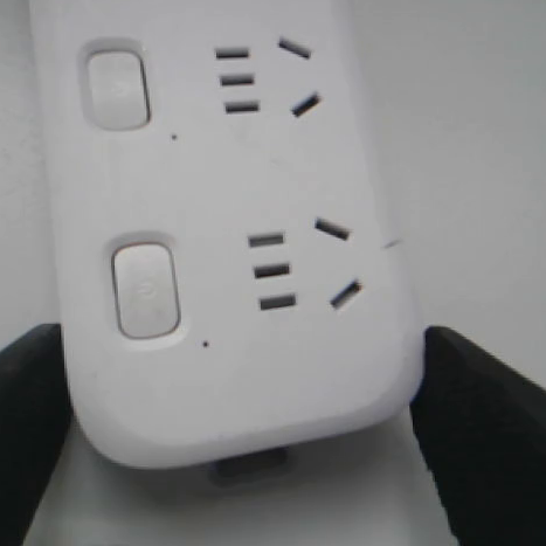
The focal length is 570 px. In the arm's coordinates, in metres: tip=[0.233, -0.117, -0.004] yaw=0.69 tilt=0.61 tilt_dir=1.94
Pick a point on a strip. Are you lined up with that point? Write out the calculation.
Strip: at (242, 195)
Where the gripper would land if lowered vertically: (247, 392)
Offset right in the image ≈ -0.007 m
Offset up in the image ≈ 0.036 m
Image right, in the arm's axes = (cos(yaw), sin(yaw)) = (cos(0.69), sin(0.69)) = (0.771, 0.637)
Image up, in the arm's axes = (-sin(yaw), cos(yaw)) = (-0.637, 0.771)
Move = offset right · image right + offset up · image up = -0.007 · (0.771, 0.637) + 0.036 · (-0.637, 0.771) = (-0.028, 0.023) m
New position = tip + move = (0.233, -0.117) + (-0.028, 0.023) = (0.205, -0.094) m
Length of the move = √((-0.028)² + 0.023²) = 0.036 m
Lined up (within 0.02 m)? 0.036 ≥ 0.02, so no
